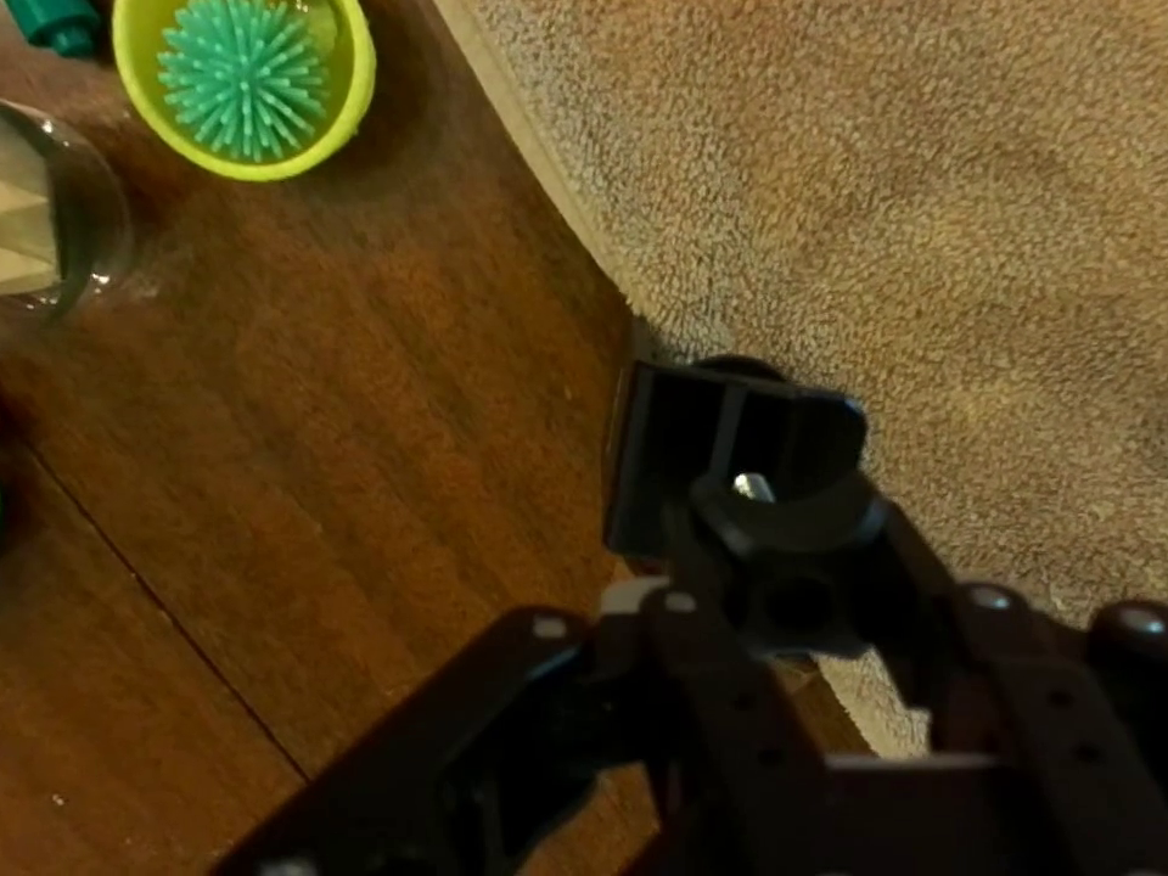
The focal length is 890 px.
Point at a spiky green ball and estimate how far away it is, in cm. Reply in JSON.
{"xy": [245, 71], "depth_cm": 21.0}
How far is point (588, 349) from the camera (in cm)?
26.0
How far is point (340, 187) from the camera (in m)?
0.248
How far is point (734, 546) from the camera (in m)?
0.154
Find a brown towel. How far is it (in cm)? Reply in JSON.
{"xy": [1017, 208], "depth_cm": 24.1}
